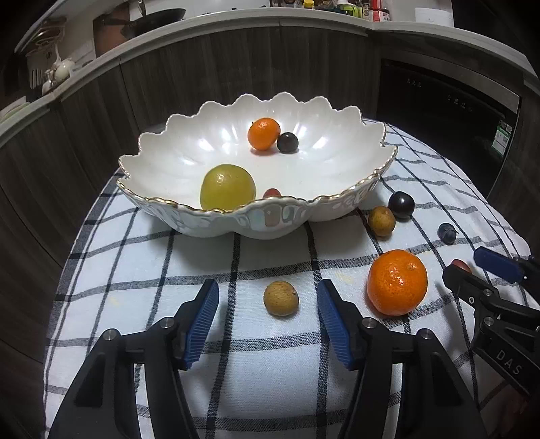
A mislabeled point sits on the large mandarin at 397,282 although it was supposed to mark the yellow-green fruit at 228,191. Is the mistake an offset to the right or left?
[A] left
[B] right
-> B
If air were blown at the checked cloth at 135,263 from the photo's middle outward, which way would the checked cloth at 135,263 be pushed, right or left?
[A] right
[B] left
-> B
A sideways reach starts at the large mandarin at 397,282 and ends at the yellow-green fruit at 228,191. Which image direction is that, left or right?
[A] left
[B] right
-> A
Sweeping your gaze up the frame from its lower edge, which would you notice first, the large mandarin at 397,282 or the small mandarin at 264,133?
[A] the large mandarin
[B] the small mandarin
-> A
